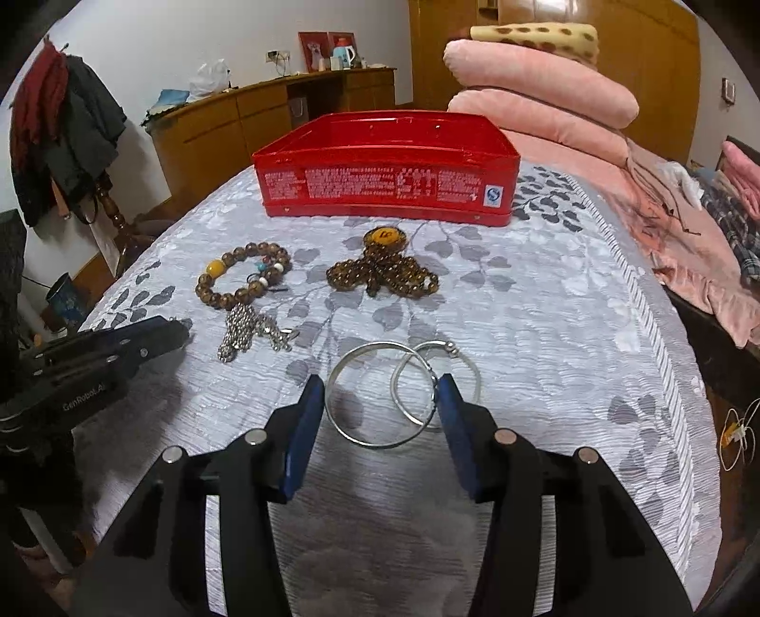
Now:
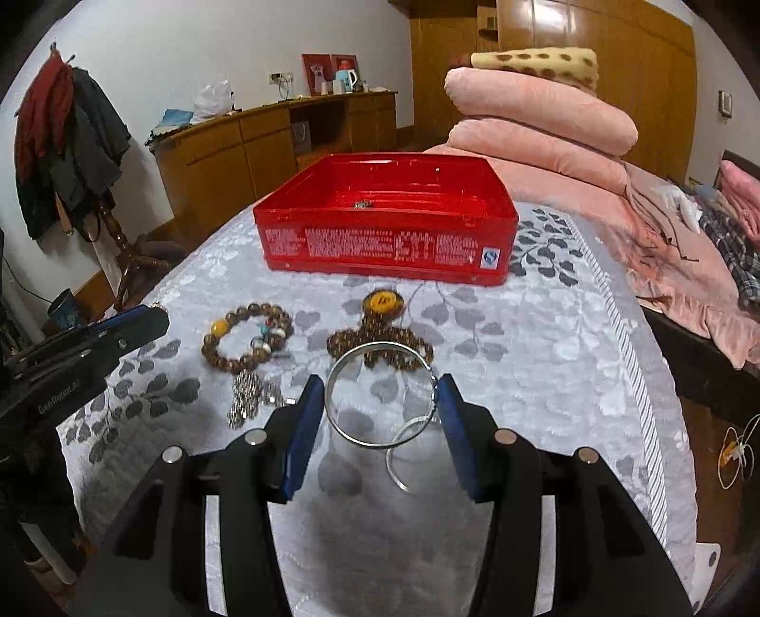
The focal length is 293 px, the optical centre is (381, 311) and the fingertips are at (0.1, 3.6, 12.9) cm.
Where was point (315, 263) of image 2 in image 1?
[315, 206]
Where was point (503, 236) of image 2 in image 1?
[506, 174]
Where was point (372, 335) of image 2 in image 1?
[374, 263]
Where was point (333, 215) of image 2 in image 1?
[333, 155]
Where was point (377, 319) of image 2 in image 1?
[379, 249]
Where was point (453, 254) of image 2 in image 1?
[456, 191]
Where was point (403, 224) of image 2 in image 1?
[405, 161]
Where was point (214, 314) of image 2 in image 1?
[210, 258]
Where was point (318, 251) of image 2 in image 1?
[319, 192]
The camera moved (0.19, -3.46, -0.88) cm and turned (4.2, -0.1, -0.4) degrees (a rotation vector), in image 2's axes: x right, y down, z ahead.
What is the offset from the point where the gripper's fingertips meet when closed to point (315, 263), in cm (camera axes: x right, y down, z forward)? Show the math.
In image 1: (315, 206)
Lens distortion: too large to triangulate
Depth by eye ≈ 27.7 cm
Right of the camera ≈ -6.4 cm
Down from the camera ≈ -4.7 cm
From the fingertips = (right, down, depth) − fingertips = (-6.4, -4.7, 27.7) − (0.1, 3.6, 12.9) = (-6.5, -8.3, 14.8) cm
Between the fingers? no
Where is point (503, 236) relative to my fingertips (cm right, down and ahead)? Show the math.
In image 1: (506, 174)
Lens distortion: too large to triangulate
Depth by eye ≈ 22.0 cm
Right of the camera ≈ 10.1 cm
Down from the camera ≈ -6.2 cm
From the fingertips = (right, down, depth) − fingertips = (10.1, -6.2, 22.0) − (0.1, 3.6, 12.9) = (10.0, -9.8, 9.1) cm
Between the fingers? no
